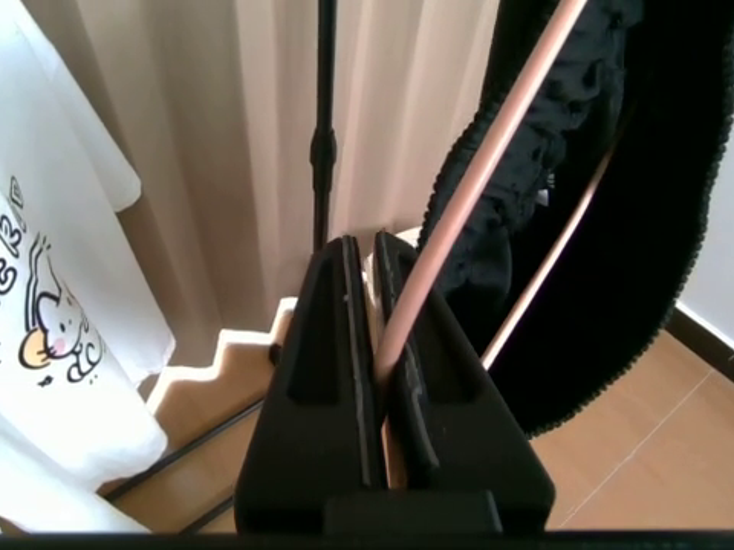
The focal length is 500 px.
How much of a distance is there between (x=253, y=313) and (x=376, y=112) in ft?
1.955

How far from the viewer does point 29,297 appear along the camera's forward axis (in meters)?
0.457

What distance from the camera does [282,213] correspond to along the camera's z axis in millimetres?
1182

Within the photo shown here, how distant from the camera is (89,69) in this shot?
58.1cm

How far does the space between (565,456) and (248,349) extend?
863 mm

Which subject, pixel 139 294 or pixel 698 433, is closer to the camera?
pixel 139 294

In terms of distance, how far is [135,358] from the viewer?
857 millimetres

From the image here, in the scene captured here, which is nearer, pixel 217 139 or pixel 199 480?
pixel 217 139

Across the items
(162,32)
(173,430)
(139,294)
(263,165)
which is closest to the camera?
(162,32)

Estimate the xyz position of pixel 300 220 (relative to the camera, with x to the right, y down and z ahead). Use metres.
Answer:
(-0.162, -0.133, 1.205)

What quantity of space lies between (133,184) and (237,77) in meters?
0.228

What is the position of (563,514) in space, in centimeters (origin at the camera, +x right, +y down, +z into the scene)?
(44.8, 54.8, 116.9)

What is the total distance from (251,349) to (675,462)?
111.6cm

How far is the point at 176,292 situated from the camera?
38.25 inches

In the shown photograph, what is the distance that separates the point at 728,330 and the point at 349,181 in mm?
1070

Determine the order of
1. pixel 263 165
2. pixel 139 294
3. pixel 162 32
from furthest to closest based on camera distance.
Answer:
pixel 263 165 > pixel 139 294 > pixel 162 32

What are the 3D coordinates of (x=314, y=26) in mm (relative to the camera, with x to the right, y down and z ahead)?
(-89, -418, 828)

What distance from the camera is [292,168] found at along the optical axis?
42.47 inches

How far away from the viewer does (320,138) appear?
603 millimetres

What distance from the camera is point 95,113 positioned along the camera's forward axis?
23.09 inches

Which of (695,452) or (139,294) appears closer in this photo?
(139,294)

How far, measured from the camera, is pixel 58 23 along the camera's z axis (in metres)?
0.529

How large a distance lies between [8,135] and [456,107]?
999 millimetres
